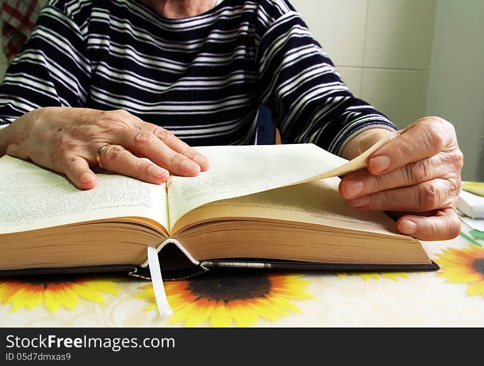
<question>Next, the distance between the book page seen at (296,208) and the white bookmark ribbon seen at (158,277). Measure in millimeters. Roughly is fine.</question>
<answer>97 millimetres</answer>
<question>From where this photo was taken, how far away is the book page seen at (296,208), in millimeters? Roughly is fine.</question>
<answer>384 millimetres</answer>
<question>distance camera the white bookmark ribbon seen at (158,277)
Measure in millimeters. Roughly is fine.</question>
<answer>355 millimetres</answer>
